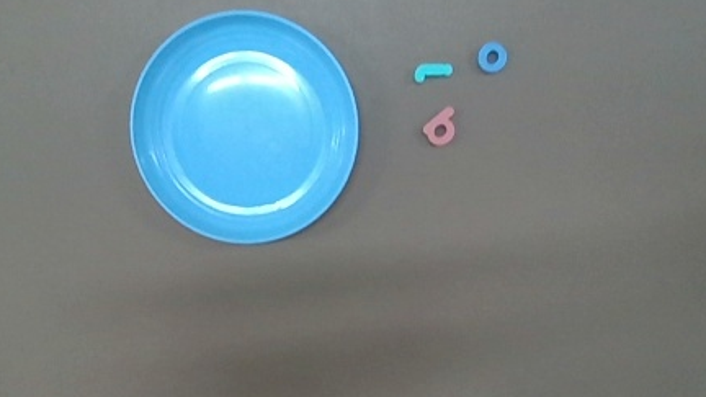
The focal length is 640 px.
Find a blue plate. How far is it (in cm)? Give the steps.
Position in the image: (242, 102)
Edges: (244, 12), (244, 242)
Apparent size = 242 − 12 = 230 px
Real size ≈ 19.8 cm
Depth = focal length × real size ÷ apparent size = 640 × 19.8 ÷ 230 = 55.1 cm
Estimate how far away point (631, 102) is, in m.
0.559
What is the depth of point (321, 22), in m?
0.549
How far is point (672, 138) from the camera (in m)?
0.565
